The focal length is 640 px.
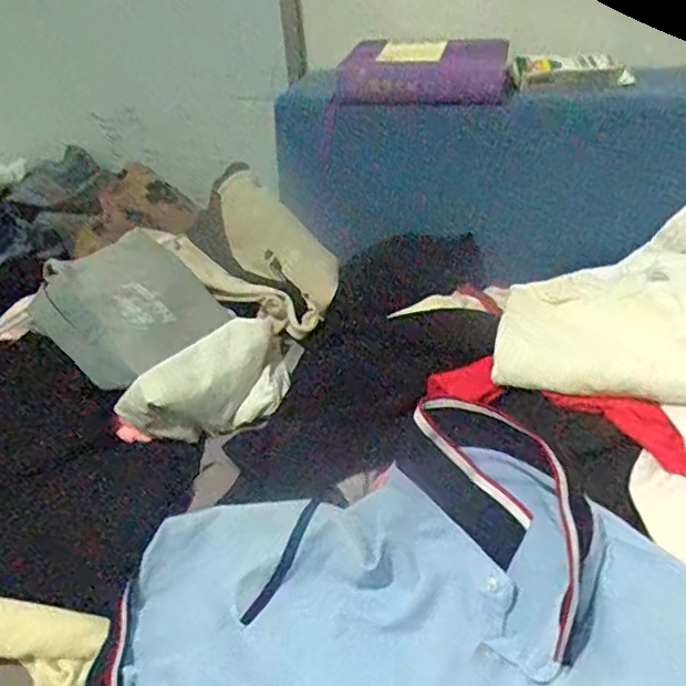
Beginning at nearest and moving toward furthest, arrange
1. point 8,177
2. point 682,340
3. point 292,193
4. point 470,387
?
1. point 682,340
2. point 470,387
3. point 292,193
4. point 8,177

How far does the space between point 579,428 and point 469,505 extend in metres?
0.119

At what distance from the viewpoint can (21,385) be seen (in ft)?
2.310

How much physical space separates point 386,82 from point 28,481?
23.93 inches

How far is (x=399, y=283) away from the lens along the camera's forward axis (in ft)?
2.505

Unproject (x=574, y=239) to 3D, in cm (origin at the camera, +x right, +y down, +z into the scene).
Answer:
(27.0, -12.0, 74.5)

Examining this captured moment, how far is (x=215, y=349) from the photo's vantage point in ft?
2.359

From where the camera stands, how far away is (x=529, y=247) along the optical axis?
0.751m

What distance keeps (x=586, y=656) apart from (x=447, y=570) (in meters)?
0.117

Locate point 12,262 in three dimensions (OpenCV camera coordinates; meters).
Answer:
(-0.531, -0.129, 1.028)

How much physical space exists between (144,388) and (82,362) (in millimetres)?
79

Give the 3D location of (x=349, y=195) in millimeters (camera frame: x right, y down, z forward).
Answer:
(7, -179, 774)

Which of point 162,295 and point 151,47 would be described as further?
point 151,47

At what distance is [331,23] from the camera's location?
2.852 ft

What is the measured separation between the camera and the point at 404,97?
0.722 metres

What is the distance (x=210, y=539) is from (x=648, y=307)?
0.464 m

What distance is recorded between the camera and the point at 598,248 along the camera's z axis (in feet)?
2.445

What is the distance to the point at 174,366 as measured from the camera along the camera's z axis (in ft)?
2.234

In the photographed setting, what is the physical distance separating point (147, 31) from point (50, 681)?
86.1 centimetres

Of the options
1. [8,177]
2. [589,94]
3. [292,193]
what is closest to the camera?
[589,94]

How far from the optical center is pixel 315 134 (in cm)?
77.9

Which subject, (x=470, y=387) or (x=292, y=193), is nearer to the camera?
(x=470, y=387)
